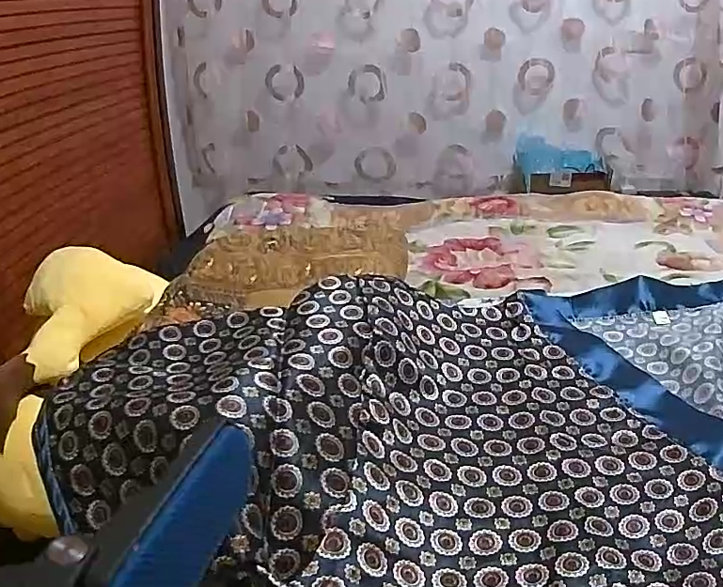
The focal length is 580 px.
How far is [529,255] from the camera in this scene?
1.218m

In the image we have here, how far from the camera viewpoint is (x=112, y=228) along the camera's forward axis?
112.3 centimetres

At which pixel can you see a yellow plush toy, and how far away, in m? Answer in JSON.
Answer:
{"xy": [68, 321], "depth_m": 0.580}

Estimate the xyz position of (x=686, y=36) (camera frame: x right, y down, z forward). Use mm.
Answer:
(1206, -998, 1805)

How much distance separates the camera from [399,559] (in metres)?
0.248

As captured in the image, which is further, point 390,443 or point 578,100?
point 578,100

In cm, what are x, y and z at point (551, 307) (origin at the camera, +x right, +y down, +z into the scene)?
(14.7, 1.2, 43.5)

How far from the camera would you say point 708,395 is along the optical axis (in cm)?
32.1

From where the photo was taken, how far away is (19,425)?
483 millimetres

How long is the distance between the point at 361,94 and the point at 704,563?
2098 millimetres

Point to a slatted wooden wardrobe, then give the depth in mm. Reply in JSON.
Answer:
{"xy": [30, 11], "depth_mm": 785}

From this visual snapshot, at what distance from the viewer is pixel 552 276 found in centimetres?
111.9

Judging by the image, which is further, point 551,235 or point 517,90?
point 517,90

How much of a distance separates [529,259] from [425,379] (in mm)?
916

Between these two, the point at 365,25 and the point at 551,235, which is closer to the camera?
the point at 551,235

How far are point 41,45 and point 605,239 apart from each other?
4.142 ft

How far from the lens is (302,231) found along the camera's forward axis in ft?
1.616

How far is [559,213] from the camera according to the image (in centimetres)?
141.1

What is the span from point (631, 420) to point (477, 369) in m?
0.107
